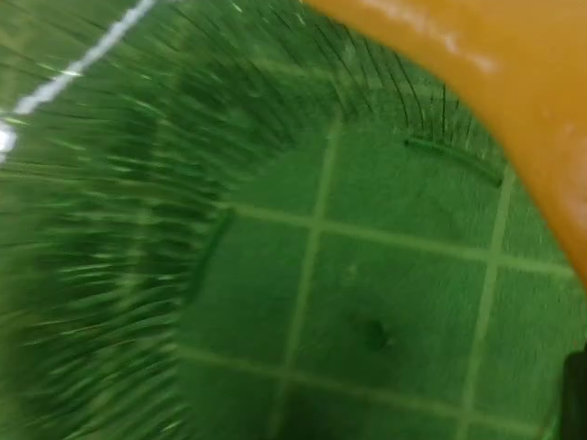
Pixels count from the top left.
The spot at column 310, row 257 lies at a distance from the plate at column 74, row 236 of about 6.7 cm.
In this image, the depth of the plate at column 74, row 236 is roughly 24.7 cm.
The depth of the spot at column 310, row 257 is 23.7 cm.
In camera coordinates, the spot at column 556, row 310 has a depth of 21.6 cm.
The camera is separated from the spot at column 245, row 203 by 24.3 cm.
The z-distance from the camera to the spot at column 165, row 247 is 24.7 cm.
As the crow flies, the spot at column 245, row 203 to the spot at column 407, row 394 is 7.1 cm.
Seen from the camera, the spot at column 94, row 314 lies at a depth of 24.7 cm.
